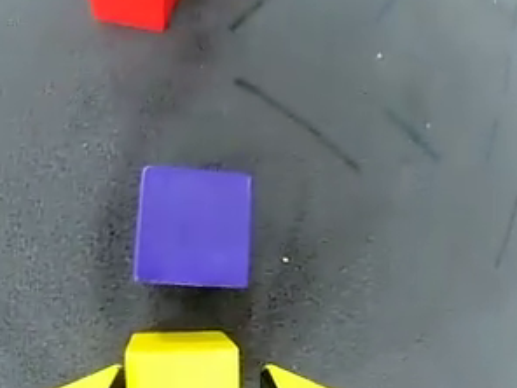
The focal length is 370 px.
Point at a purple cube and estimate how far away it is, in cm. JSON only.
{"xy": [193, 226], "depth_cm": 9.3}
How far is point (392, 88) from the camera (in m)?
0.14
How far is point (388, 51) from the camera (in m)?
0.14
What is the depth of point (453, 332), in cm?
13.2
